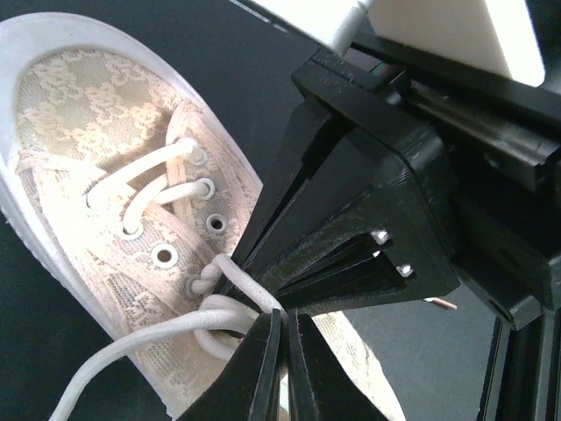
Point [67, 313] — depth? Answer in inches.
5.7 inches
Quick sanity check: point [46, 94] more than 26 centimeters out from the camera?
no
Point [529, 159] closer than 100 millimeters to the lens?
yes
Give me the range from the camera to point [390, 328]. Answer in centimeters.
20.3 centimeters
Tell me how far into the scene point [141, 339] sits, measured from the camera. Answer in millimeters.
99 millimeters
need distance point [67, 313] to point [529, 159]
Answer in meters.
0.168 meters
